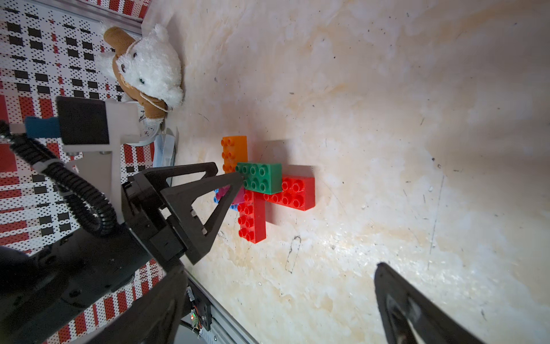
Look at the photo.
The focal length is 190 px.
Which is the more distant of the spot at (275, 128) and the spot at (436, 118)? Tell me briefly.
The spot at (275, 128) is the more distant one.

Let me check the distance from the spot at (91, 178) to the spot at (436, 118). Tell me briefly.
approx 262 millimeters

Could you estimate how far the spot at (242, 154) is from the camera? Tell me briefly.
I'd say 260 millimeters.

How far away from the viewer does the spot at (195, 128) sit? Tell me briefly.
The camera is 418 millimeters from the spot at (195, 128).

